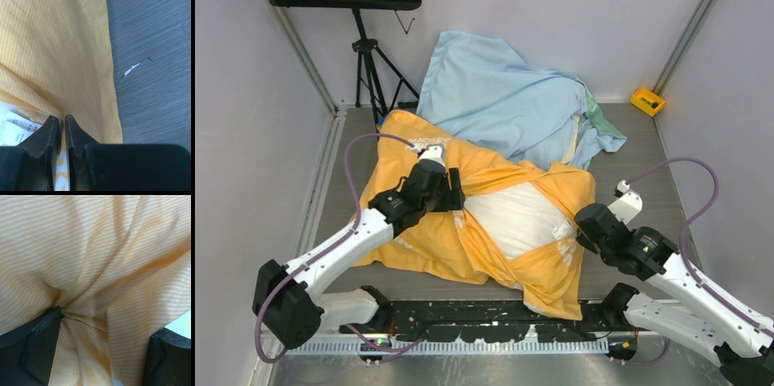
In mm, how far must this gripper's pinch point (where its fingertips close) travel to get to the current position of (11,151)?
116

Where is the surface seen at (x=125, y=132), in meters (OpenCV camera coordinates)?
(0.046, 0.059, 0.285)

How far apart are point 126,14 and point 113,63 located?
7.3cm

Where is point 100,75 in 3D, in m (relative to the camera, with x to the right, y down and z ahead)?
(0.006, -0.028, 0.243)

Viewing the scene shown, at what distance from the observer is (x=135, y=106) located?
27.8 cm

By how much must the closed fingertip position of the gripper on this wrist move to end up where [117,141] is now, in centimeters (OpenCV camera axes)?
(6.2, 5.0, 12.4)

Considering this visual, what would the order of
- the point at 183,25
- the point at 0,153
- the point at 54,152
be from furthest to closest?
the point at 183,25, the point at 54,152, the point at 0,153

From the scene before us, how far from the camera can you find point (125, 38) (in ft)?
0.88

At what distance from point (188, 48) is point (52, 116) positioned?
217 mm

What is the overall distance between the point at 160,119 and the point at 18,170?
267 mm

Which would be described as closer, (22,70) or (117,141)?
(22,70)

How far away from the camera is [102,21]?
0.25 m

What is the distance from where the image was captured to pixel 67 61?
17.1 cm

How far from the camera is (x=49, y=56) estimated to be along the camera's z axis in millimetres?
151

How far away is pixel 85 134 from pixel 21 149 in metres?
0.07

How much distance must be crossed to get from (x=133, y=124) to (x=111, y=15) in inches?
6.65

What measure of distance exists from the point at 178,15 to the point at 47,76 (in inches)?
8.17

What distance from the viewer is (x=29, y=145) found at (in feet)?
0.25

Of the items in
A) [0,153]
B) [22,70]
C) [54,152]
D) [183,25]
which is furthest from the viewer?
[183,25]

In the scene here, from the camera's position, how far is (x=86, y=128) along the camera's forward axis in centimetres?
19.1

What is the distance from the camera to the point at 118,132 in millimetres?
272

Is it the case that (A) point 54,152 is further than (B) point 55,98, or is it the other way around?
(B) point 55,98

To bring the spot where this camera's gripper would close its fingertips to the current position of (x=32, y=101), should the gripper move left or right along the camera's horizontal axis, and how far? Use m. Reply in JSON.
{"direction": "left", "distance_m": 0.023}

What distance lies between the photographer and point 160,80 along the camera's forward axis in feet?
0.88

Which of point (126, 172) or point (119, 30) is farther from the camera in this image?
point (119, 30)

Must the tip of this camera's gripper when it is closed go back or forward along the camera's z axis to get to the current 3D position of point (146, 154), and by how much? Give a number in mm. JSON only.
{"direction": "back", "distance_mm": 110}

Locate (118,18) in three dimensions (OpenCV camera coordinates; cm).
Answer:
(3.3, -11.5, 26.7)
